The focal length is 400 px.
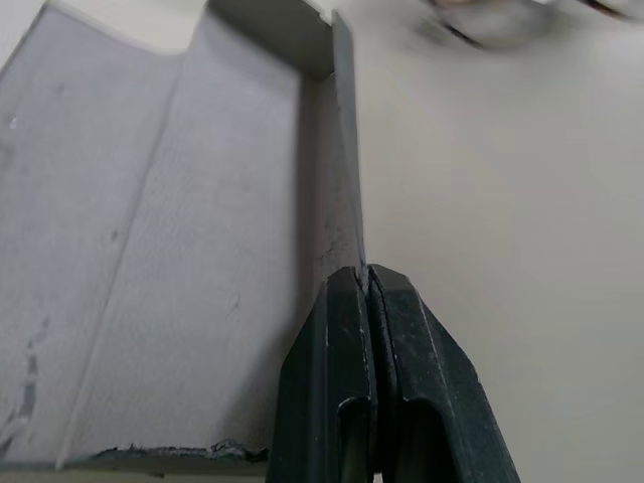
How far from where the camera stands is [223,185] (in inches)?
4.68

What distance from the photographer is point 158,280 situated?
0.10 metres

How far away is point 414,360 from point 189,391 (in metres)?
0.05

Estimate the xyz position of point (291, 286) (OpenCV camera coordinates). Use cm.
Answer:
(-0.8, 1.2, 10.8)

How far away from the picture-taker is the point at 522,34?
187mm

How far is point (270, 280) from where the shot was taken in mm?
107

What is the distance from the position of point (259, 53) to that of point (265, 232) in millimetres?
87

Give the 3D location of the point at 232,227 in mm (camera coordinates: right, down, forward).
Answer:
(-25, -4, 111)

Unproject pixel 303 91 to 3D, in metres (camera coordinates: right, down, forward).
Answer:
(-0.008, -0.063, 0.163)

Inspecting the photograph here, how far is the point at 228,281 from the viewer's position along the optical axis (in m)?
0.10

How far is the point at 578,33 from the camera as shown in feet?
0.60

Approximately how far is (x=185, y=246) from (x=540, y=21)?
0.650ft

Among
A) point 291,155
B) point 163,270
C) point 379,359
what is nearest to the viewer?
point 379,359

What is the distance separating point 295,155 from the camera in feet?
0.46

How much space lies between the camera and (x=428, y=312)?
0.07 m

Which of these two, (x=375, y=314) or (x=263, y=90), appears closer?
(x=375, y=314)

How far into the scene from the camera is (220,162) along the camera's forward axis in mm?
124

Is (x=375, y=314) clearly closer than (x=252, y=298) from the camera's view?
Yes

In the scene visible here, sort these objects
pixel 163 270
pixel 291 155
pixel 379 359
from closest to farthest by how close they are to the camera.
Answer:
pixel 379 359, pixel 163 270, pixel 291 155

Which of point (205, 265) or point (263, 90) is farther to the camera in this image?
point (263, 90)

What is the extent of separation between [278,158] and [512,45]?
13.1 centimetres
